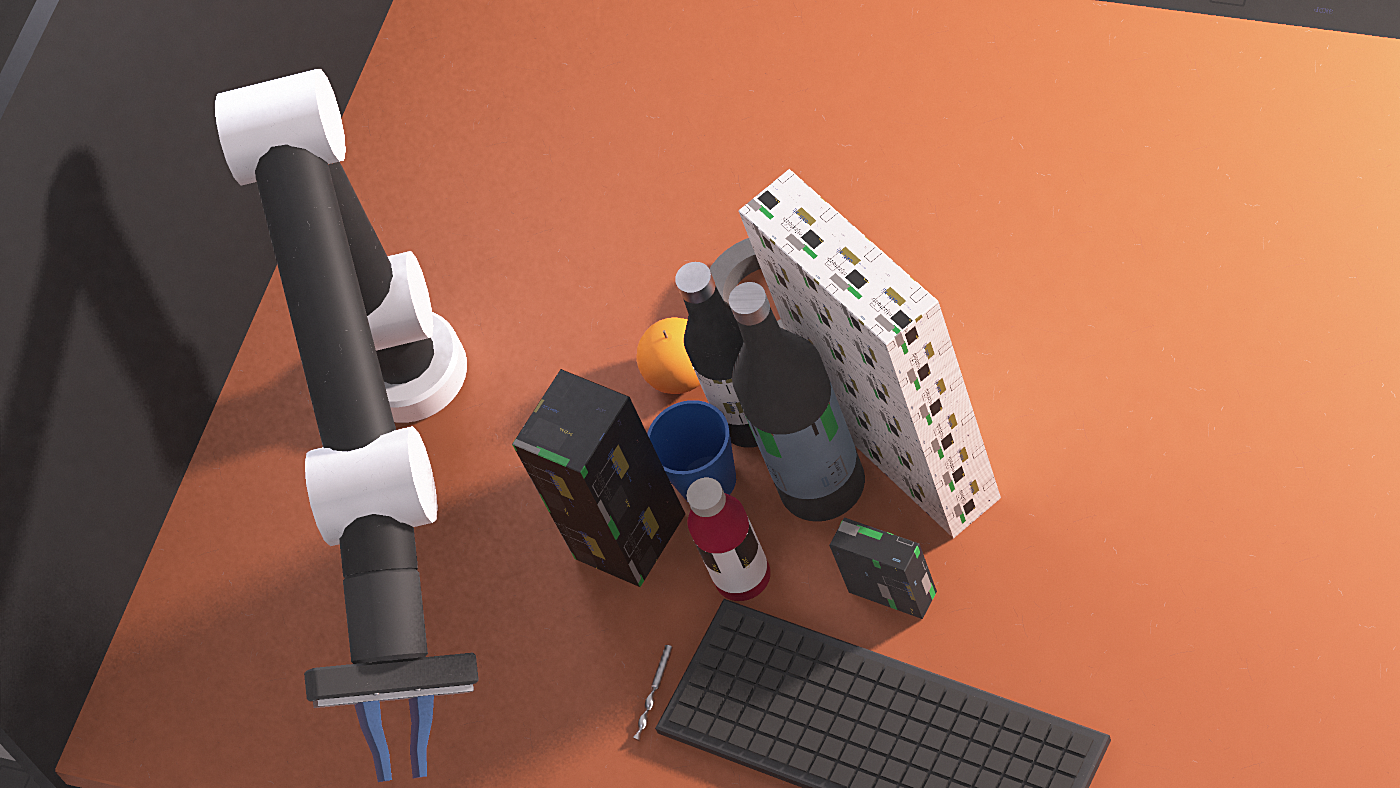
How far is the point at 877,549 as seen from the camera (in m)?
2.87

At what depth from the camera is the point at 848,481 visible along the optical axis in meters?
2.97

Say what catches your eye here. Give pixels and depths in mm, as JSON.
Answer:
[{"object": "box", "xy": [875, 350], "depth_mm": 2733}]

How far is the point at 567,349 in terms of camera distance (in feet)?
10.32

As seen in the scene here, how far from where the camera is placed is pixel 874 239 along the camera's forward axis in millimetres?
3132

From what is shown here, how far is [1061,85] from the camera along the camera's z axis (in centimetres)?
317.2

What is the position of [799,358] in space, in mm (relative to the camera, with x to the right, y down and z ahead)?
(81, -29, 2827)

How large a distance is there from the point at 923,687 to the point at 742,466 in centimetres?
28.5

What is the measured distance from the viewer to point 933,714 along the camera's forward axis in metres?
2.86

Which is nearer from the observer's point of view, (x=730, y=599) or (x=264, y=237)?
(x=730, y=599)

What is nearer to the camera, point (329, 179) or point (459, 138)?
point (329, 179)

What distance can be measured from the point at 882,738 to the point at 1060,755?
148 millimetres

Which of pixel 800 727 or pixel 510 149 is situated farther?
pixel 510 149

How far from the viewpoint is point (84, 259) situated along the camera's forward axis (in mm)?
2948

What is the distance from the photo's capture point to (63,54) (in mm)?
2865

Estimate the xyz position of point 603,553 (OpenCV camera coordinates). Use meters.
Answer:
(-0.082, 0.136, 2.976)

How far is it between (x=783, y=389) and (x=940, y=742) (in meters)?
0.32

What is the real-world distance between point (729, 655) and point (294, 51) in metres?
0.74
